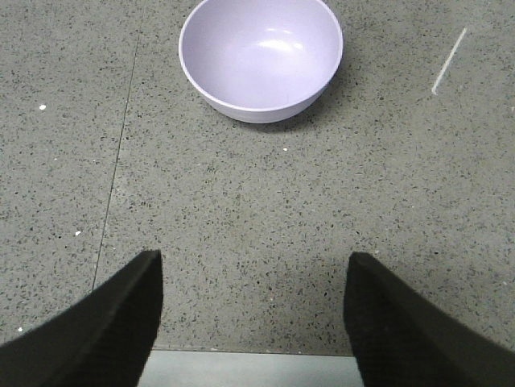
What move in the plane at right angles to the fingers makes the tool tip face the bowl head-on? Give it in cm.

0.6 to the right and 4.3 up

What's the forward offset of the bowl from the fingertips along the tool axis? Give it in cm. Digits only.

28.9

